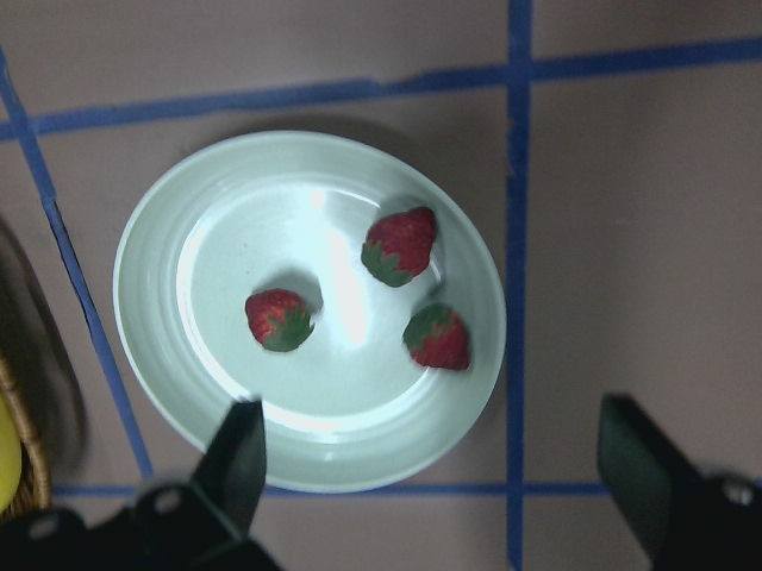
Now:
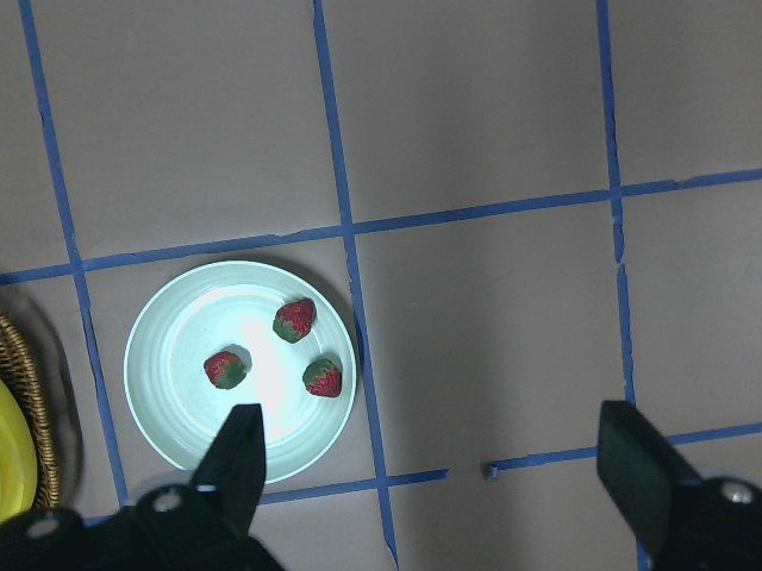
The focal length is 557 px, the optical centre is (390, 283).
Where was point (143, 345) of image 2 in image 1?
[144, 268]
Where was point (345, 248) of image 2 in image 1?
[509, 107]
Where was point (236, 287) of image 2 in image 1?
[296, 177]
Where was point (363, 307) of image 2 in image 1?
[528, 221]
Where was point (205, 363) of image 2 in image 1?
[247, 303]
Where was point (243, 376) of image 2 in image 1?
[308, 332]
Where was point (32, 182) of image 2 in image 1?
out of view
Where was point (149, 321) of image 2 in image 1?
[149, 230]
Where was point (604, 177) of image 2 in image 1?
out of view
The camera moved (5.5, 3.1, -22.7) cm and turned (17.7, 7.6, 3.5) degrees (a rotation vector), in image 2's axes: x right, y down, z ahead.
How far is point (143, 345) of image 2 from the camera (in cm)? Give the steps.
Same point in image 1: (144, 268)
Lens distortion: small
Corrected for the turn = (144, 268) rotated by (-17.7, -7.6, -3.5) degrees = (40, 470)
Parallax in y = 470 - 345 = 125 px
Pixels from centre = 470 - 283 = 187 px
Depth = (focal length · move down - pixels from centre · move ahead) / parallax = (557 · 3.1 - 187 · (-22.7)) / 125 = (1726.7 - (-4244.9)) / 125 = 5971.6 / 125 = 47.8 cm
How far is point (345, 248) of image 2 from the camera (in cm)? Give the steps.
Same point in image 1: (509, 107)
Lens distortion: small
Corrected for the turn = (509, 107) rotated by (-17.7, -7.6, -3.5) degrees = (424, 282)
Parallax in x = 424 - 345 = 79 px
Pixels from centre = 424 - 390 = 34 px
Depth = (focal length · move right - pixels from centre · move ahead) / parallax = (557 · 5.5 - 34 · (-22.7)) / 79 = (3063.5 - (-771.8)) / 79 = 3835.3 / 79 = 48.5 cm
